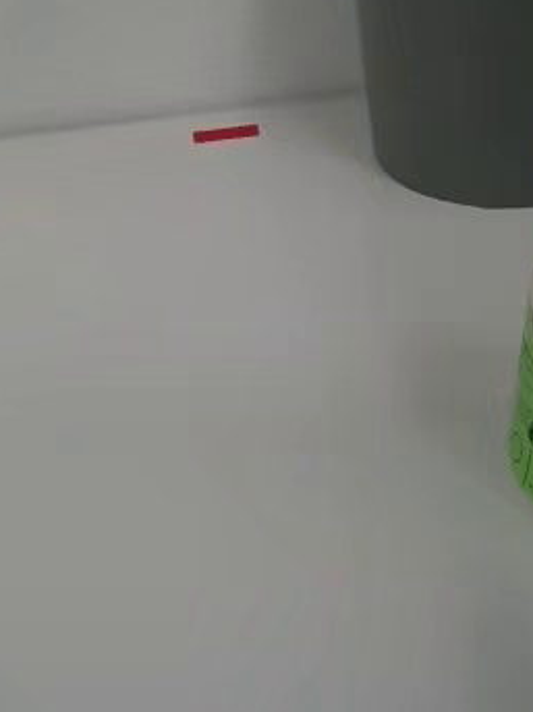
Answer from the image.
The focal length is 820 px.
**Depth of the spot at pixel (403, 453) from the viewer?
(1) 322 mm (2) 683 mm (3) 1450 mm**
1

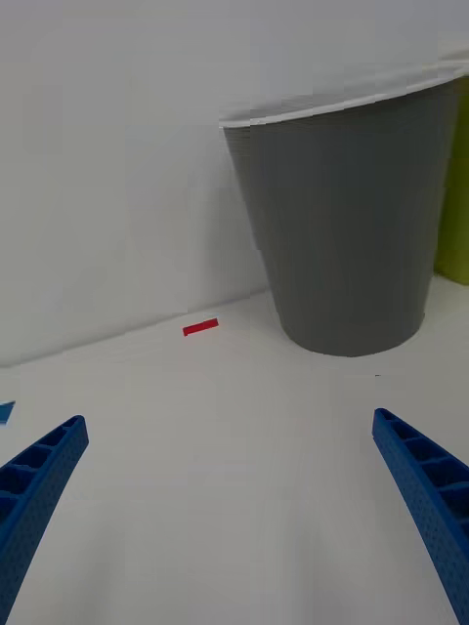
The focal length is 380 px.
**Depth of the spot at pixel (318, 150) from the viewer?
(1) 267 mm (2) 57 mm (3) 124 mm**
1

